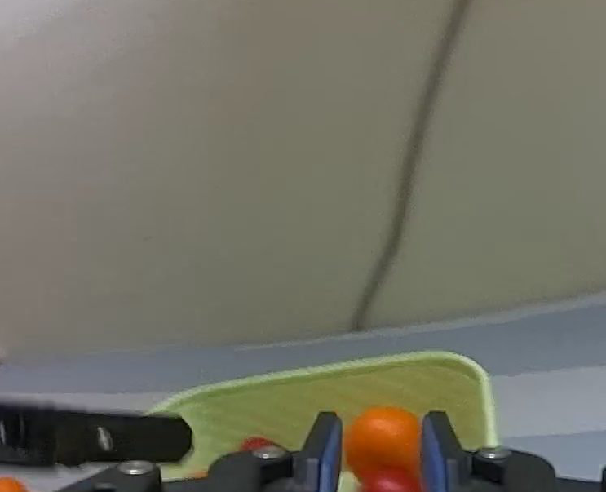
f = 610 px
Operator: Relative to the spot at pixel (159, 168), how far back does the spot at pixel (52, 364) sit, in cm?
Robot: 12.9 cm
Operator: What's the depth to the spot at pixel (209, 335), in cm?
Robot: 49.8 cm
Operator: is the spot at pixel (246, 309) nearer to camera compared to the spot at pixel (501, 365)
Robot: no
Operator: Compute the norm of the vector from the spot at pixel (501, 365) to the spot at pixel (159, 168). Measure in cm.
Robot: 28.0 cm
